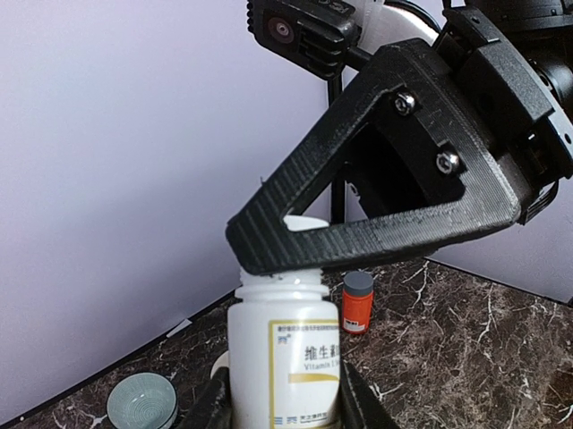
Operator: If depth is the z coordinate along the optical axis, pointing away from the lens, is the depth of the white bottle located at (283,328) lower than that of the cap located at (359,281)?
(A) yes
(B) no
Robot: A
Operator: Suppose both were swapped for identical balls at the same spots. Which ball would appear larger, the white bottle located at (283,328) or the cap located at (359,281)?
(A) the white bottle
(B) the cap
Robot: A
